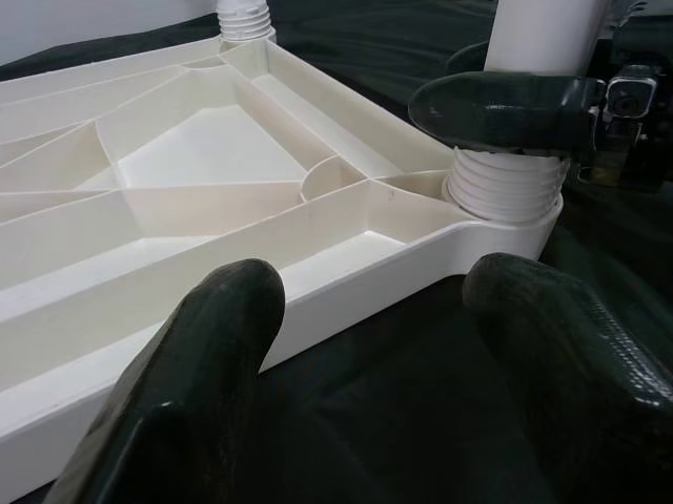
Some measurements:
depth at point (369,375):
0.162 metres
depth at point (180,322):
0.069 metres
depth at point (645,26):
0.126 metres
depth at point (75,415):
0.117 metres
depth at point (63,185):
0.253 metres
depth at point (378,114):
0.261 metres
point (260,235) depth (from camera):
0.183 metres
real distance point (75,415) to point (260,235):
0.092 metres
